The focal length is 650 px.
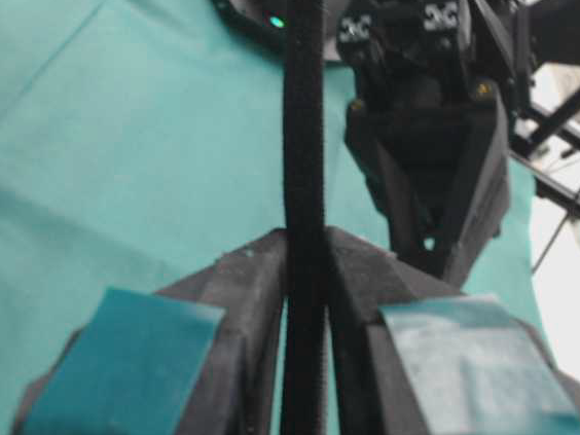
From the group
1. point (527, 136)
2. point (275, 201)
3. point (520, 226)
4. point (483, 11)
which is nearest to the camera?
point (483, 11)

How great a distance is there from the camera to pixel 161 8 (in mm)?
565

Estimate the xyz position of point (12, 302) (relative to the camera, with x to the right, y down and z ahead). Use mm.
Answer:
(-137, 42, 323)

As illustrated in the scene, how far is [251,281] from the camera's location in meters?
0.110

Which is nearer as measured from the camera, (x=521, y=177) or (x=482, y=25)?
(x=482, y=25)

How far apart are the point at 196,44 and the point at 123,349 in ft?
1.673

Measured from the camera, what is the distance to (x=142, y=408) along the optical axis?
2.74 inches

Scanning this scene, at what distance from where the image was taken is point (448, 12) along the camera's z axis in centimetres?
23.4

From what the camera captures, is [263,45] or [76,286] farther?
[263,45]

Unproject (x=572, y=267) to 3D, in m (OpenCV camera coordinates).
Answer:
(1.078, 0.193, 2.502)

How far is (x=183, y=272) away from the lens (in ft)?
1.284

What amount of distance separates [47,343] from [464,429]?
29.0 cm

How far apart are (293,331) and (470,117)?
0.136m

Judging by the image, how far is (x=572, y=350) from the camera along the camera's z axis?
214.9 centimetres

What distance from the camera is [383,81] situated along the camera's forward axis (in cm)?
27.4

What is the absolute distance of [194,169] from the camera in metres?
0.456

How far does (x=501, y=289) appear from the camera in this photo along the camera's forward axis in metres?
0.560

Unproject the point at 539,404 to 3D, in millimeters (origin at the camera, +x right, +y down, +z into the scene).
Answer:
(27, 20, 70)

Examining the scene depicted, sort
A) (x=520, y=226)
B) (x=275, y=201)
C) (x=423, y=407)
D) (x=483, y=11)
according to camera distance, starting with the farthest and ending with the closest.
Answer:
(x=520, y=226)
(x=275, y=201)
(x=483, y=11)
(x=423, y=407)

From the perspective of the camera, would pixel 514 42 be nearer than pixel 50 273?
Yes

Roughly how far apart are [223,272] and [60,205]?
0.289 m

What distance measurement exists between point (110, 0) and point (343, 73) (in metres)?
0.234
